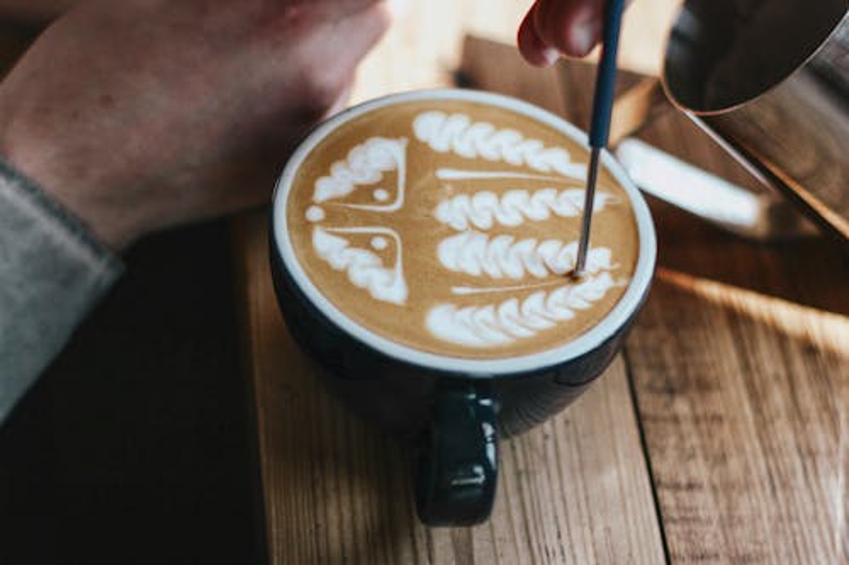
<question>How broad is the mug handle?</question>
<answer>Somewhere near 2.1 centimeters.</answer>
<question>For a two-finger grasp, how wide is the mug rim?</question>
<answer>Roughly 11.1 centimeters.</answer>
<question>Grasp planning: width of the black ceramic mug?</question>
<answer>About 12.0 centimeters across.</answer>
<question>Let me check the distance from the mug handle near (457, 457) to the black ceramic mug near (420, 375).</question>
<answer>Roughly 2.5 centimeters in a straight line.</answer>
